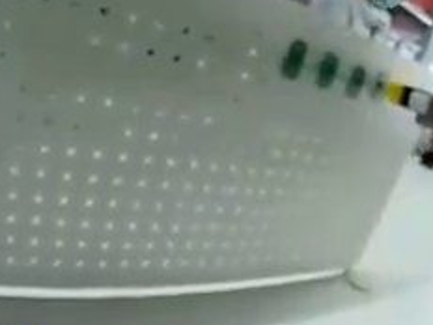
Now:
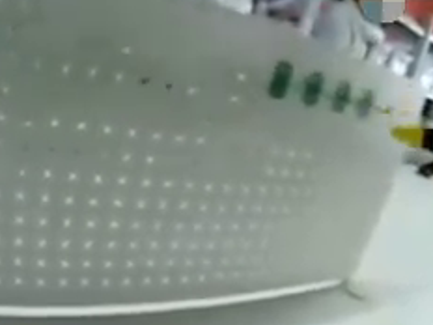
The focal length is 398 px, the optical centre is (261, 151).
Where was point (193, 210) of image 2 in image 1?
[196, 191]
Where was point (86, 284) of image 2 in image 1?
[82, 266]
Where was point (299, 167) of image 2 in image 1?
[308, 150]
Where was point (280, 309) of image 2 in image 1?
[281, 297]
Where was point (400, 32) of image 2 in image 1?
[408, 21]
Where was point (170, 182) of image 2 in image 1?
[174, 160]
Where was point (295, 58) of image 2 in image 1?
[311, 37]
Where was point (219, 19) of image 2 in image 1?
out of view
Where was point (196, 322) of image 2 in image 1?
[195, 308]
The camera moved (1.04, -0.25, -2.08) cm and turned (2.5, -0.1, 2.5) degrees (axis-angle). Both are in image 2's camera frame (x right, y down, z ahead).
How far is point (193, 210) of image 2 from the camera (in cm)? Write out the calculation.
Same point in image 1: (196, 191)
Lens distortion: small
Without the rotation = (196, 191) rotated by (-2.5, 0.1, -2.5) degrees = (199, 211)
Parallax in x = 199 − 193 = 6 px, too small to triangulate
Estimated depth ≈ 44.3 cm
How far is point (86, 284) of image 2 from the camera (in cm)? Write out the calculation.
Same point in image 1: (82, 266)
Lens distortion: too large to triangulate
Estimated depth ≈ 40.1 cm
